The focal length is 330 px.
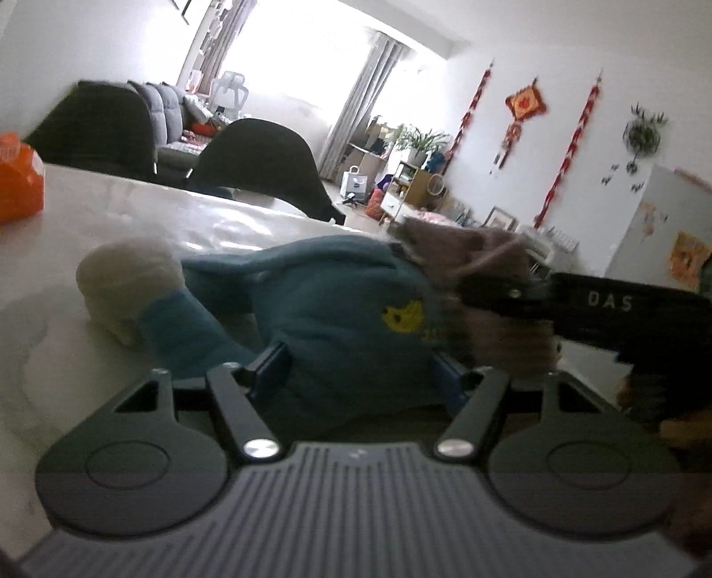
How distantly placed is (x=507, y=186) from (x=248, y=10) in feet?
13.14

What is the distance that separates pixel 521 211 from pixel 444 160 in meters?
1.20

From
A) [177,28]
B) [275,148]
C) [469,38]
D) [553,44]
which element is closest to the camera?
[275,148]

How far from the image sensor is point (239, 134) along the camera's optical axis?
100.4 cm

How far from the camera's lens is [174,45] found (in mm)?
2013

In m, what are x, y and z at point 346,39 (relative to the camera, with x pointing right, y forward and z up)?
(-0.153, 3.945, 3.530)

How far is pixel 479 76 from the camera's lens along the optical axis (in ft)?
10.30

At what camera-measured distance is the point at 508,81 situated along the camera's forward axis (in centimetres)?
275.9

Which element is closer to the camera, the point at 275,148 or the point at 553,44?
the point at 275,148

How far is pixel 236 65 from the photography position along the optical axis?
3.59 m

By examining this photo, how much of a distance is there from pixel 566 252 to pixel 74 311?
8.523 feet

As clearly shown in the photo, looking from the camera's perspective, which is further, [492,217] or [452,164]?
[452,164]

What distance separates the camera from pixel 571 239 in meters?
2.11

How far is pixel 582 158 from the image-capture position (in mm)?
2068

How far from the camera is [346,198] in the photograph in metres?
4.11

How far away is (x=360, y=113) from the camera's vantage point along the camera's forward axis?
14.967 ft

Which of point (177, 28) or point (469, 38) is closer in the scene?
point (177, 28)

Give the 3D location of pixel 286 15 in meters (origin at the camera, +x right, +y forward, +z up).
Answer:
(-0.987, 3.459, 3.690)

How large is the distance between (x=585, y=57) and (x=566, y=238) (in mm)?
1776

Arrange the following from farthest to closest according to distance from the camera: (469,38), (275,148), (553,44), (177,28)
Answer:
(469,38), (553,44), (177,28), (275,148)

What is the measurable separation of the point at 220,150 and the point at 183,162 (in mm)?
136

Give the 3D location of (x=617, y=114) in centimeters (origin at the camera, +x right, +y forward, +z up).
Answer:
(205.2, 173.7, 128.8)

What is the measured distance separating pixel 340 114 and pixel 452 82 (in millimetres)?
1718
